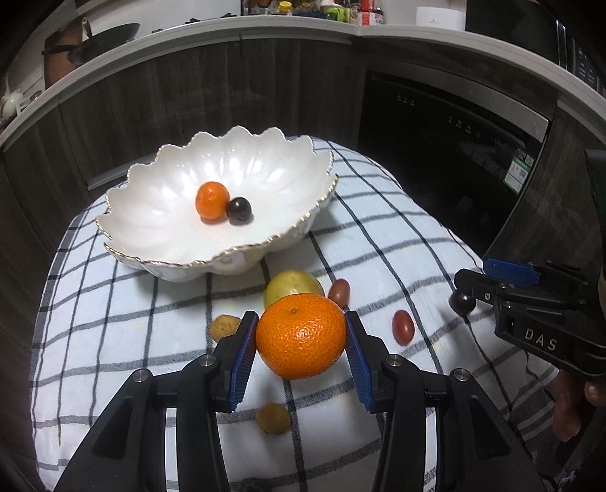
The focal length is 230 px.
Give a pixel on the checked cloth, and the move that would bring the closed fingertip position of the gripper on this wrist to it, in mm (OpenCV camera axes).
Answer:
[378,235], offset (91, -61, 126)

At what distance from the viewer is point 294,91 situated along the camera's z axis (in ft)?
1.956

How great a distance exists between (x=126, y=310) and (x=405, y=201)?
37.0cm

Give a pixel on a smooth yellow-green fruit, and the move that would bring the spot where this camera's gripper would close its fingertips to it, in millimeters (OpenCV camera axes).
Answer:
[291,285], offset (-6, -15, 34)

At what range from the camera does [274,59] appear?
495 mm

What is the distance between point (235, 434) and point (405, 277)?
0.668 ft

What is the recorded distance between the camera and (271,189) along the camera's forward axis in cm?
31.2

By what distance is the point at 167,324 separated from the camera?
18.1 cm

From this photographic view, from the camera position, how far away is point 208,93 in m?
0.512

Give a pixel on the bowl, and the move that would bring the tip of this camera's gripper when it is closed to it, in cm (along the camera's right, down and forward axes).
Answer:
[159, 235], offset (-17.3, -6.3, 11.8)

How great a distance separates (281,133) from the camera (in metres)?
0.316

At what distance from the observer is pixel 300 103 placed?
634 millimetres

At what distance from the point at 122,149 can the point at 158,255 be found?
0.589 meters

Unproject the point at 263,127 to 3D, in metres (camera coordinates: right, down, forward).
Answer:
(-0.118, -0.419, 0.661)

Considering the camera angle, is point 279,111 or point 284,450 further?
point 279,111

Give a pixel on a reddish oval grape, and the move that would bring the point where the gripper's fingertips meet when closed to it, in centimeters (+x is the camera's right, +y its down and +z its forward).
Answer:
[338, 292], offset (3.3, -0.5, 6.2)

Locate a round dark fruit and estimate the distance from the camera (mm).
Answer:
(239, 210), 248 mm

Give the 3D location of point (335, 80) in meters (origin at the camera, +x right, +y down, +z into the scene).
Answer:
(0.118, -0.588, 0.601)

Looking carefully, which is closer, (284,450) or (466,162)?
(284,450)

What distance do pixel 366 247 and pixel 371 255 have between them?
12 millimetres

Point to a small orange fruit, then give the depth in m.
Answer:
[212,200], 0.242 m

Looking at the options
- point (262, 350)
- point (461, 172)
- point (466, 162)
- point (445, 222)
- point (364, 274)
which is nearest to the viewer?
point (262, 350)

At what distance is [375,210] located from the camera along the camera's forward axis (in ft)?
0.945
